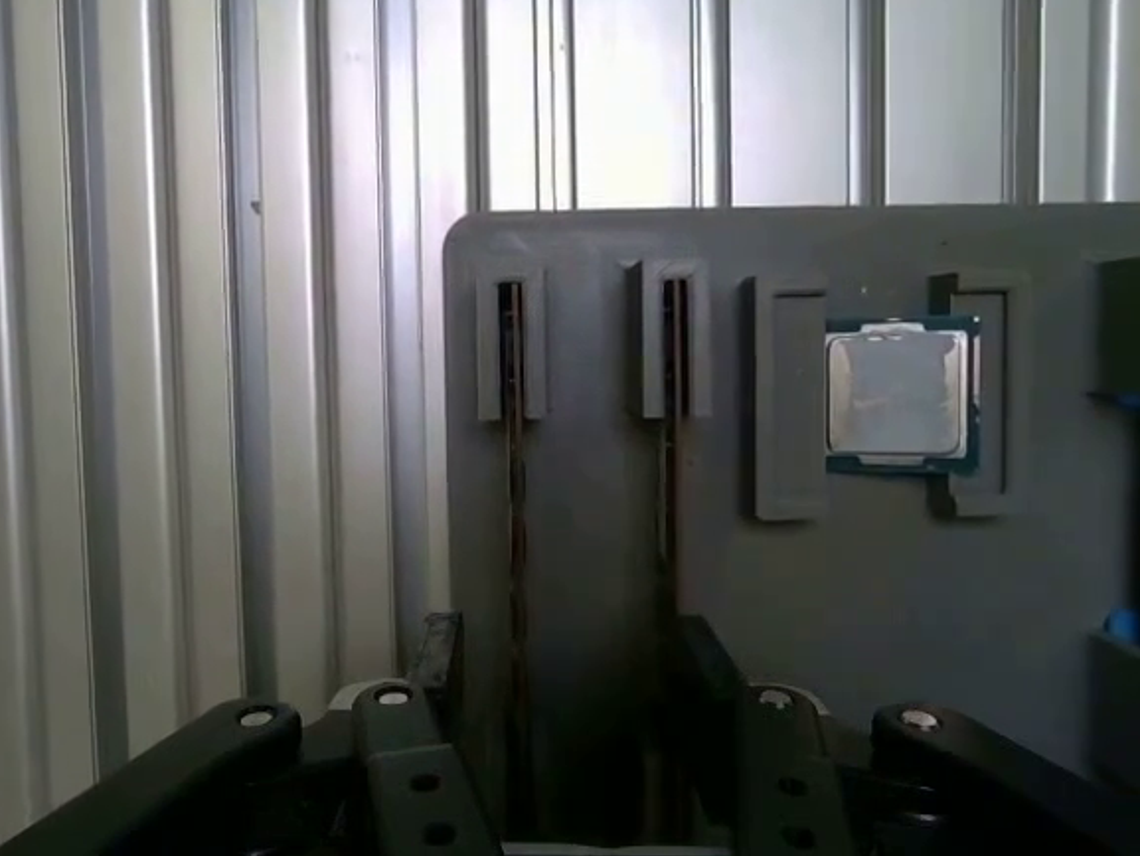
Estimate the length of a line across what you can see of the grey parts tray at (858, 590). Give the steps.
Actual size ≈ 16.8 cm
Opposite edges: (450, 527), (1128, 516)
Apparent size = √((1128 - 450)² + (527 - 516)²) = 678 px
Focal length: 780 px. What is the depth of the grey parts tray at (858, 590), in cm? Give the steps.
Depth = focal length · actual size / apparent size = 780 · 16.8 / 678 = 19.3 cm
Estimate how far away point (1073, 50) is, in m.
0.19
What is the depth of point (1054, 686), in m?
0.19
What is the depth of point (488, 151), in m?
0.20
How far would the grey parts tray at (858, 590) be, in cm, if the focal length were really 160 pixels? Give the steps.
Depth = focal length · actual size / apparent size = 160 · 16.8 / 678 = 4.0 cm
